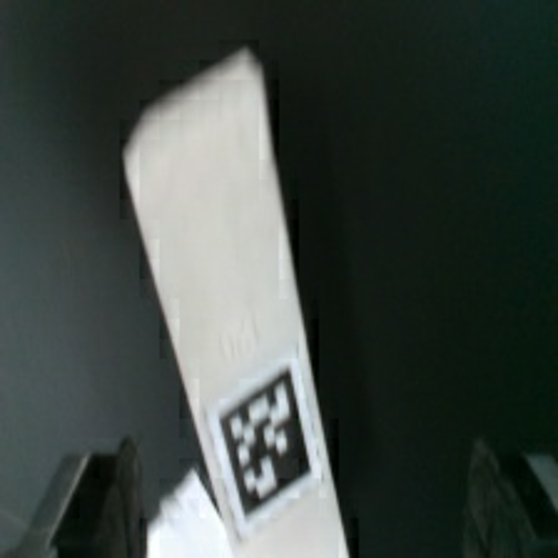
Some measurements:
Q1. Roughly how far is the spot at (53, 135) from the spot at (18, 399) in the actual scene?
Options: 27 mm | 49 mm | 8 mm | 15 mm
A1. 49 mm

Q2. What's the camera depth reading for the spot at (235, 155)?
Options: 35 mm | 55 mm | 22 mm | 86 mm
A2. 86 mm

Q3. does the spot at (544, 437) sit closer to the lens than the spot at (270, 200) does
Options: Yes | No
A3. No

Q4. How far off is the spot at (18, 399) from whoever took this picture?
Options: 122 mm | 207 mm | 352 mm
A4. 122 mm

Q5. Estimate depth: the spot at (389, 63).
Options: 59 mm | 14 mm | 29 mm | 121 mm
A5. 121 mm

Q6. What's the range from the camera to the spot at (53, 135)?
Options: 64 mm | 109 mm
A6. 109 mm

